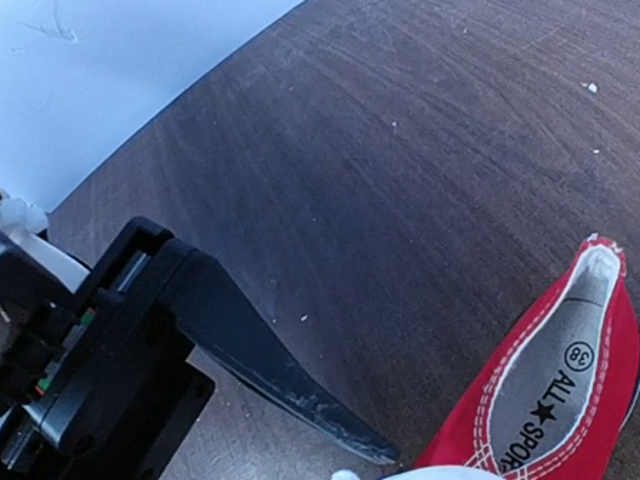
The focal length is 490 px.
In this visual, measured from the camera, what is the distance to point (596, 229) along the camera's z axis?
227 millimetres

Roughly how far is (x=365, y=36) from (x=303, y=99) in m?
0.087

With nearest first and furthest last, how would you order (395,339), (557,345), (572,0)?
(557,345)
(395,339)
(572,0)

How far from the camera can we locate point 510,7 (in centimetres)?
35.0

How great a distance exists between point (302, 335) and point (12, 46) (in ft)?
1.616

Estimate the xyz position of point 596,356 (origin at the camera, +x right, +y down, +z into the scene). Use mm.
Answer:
(93, 39, 142)

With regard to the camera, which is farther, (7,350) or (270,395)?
(270,395)

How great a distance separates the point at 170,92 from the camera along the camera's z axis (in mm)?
585

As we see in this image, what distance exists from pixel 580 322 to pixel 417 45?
0.276 metres

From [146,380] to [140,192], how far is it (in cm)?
36.1

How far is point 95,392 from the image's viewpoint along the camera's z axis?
114 millimetres

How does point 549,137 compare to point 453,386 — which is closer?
point 453,386

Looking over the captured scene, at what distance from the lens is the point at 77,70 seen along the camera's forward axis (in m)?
0.520

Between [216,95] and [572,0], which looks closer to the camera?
[572,0]

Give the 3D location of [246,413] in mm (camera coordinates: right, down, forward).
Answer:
(-43, 101, 270)

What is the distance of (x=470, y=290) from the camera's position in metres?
0.246

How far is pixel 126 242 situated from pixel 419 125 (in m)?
0.240

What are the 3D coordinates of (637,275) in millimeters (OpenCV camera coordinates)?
(156, 17, 203)

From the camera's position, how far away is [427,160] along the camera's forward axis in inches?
12.03

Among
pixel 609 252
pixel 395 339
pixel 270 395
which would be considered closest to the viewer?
pixel 270 395

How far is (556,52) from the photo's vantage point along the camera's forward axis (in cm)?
30.2

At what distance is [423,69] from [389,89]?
0.104ft

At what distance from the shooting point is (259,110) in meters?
0.431
